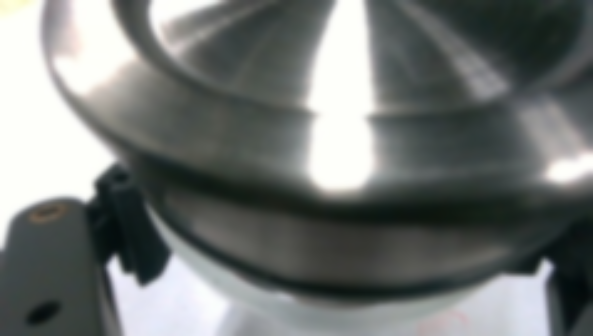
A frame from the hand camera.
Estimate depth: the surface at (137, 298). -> 15.5 centimetres
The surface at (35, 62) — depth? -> 23.7 centimetres
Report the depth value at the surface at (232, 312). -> 15.4 centimetres
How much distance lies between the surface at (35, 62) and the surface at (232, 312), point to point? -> 24.8 centimetres
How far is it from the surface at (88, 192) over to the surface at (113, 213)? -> 13.4 centimetres
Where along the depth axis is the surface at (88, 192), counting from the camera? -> 18.4 centimetres
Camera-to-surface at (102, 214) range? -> 7.7 centimetres
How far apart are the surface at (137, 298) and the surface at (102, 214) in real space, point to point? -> 10.1 centimetres
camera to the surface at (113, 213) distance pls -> 7.7 centimetres
